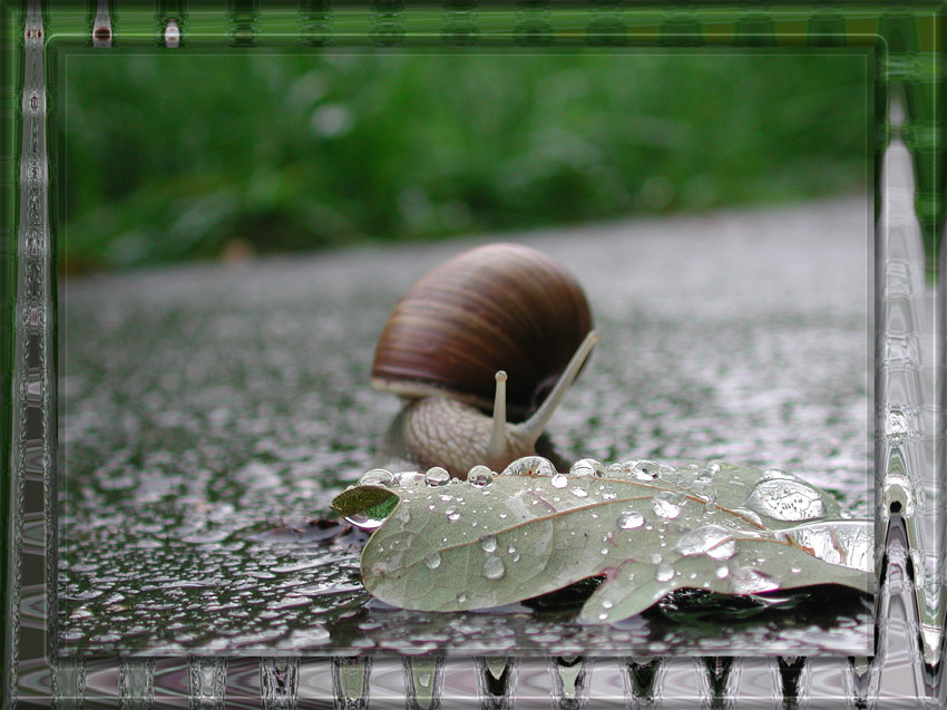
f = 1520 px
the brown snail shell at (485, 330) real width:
38 millimeters.
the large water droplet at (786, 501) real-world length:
11 millimeters.
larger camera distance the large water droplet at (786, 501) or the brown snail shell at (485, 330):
The brown snail shell.
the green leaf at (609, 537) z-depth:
193 millimeters.
